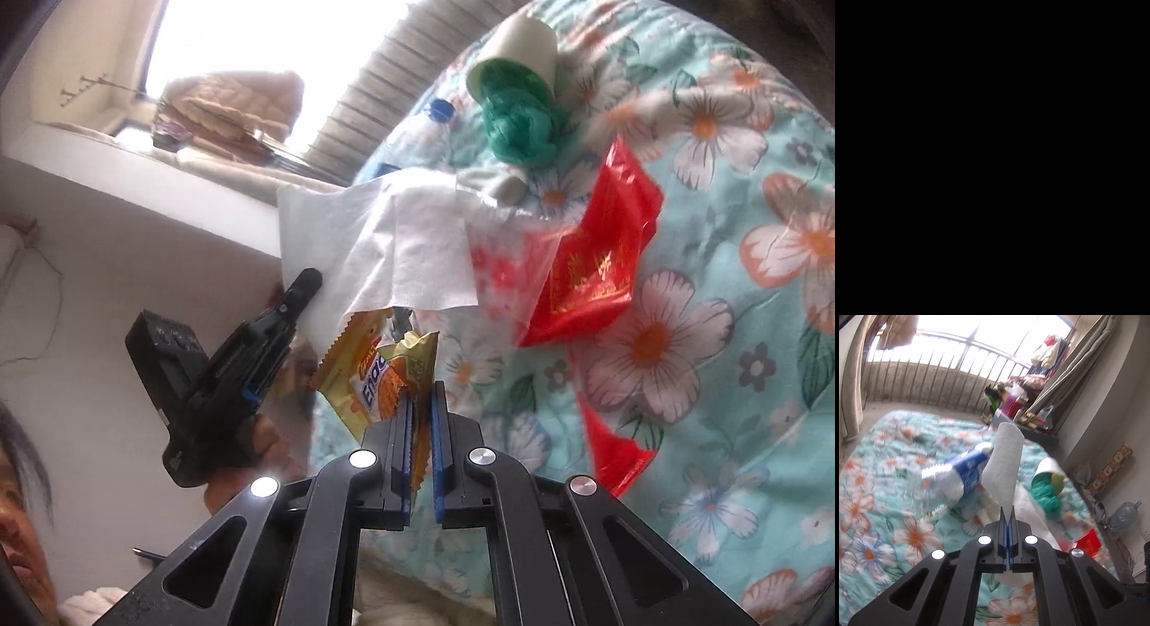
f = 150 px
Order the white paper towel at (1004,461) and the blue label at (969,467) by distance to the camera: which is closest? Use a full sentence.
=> Between the blue label at (969,467) and the white paper towel at (1004,461), the nearer to the camera turns out to be the white paper towel.
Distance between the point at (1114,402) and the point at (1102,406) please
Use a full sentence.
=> A straight line from the point at (1114,402) to the point at (1102,406) would be 9.0 inches long.
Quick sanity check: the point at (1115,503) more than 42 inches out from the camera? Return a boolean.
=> true
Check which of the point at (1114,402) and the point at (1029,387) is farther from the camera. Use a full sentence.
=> In terms of distance to the camera, between the point at (1114,402) and the point at (1029,387) the larger belongs to the point at (1029,387).
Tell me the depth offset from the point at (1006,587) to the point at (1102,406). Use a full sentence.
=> The front-to-back separation from the point at (1006,587) back to the point at (1102,406) is 35.5 inches.
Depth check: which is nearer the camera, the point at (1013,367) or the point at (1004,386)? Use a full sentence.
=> Of the point at (1013,367) and the point at (1004,386), the camera is closer to the point at (1004,386).
